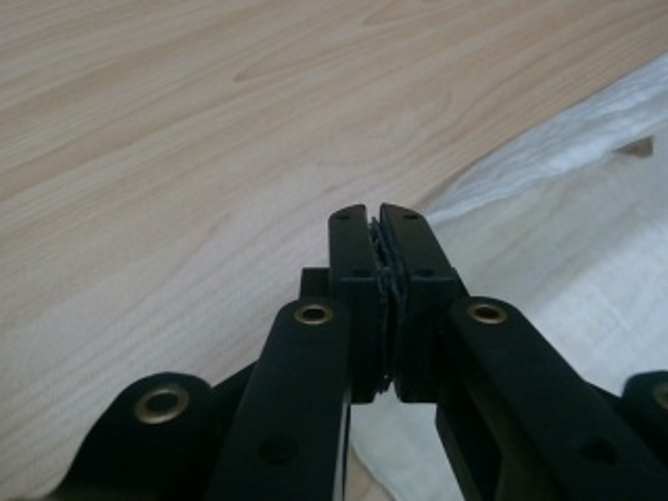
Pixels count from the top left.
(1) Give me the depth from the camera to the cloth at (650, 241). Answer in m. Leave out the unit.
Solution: 0.190
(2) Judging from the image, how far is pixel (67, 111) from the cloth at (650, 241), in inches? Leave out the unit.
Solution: 10.3
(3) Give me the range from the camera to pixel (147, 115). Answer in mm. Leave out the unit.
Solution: 204
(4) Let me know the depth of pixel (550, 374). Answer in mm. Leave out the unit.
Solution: 60
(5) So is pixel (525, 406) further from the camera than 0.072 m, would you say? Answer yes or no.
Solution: no
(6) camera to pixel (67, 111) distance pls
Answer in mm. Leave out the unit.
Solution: 202
